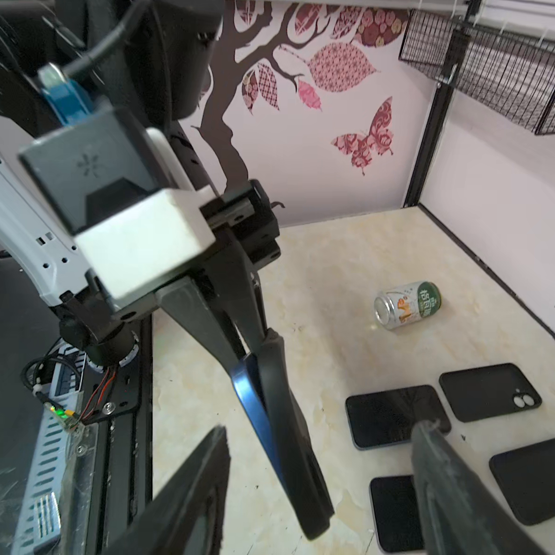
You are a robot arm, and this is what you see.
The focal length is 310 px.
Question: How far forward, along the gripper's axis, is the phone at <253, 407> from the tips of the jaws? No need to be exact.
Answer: 1 inch

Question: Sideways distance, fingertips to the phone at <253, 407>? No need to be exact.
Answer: 1 inch to the left

